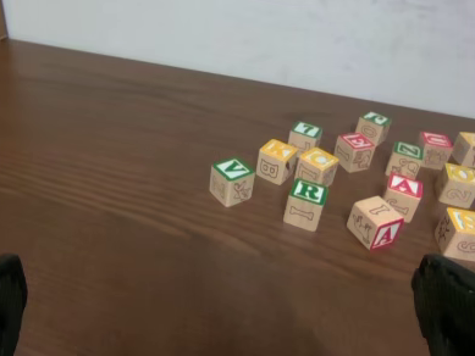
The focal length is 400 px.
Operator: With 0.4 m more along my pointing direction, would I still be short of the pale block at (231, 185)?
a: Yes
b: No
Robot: b
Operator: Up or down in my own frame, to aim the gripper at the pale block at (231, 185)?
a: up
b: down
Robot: b
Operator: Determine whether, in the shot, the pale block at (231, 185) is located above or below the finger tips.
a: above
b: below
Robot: a
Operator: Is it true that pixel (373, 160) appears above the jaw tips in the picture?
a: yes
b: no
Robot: a
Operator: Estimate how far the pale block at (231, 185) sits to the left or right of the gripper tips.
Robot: Right: 0.013 m
